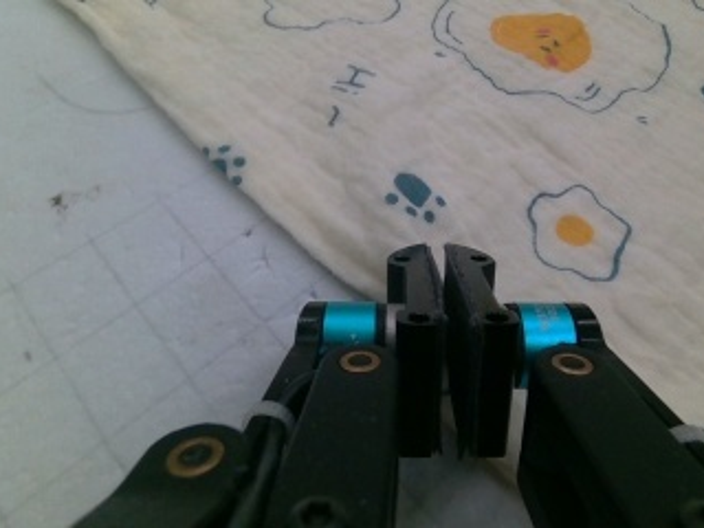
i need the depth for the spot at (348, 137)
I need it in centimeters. 14.6 cm
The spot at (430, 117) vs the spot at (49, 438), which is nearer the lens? the spot at (49, 438)
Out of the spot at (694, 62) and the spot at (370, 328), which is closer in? the spot at (370, 328)
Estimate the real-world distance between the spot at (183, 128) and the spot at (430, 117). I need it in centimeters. 7.6 cm
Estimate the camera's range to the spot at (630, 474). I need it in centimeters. 4.8 cm
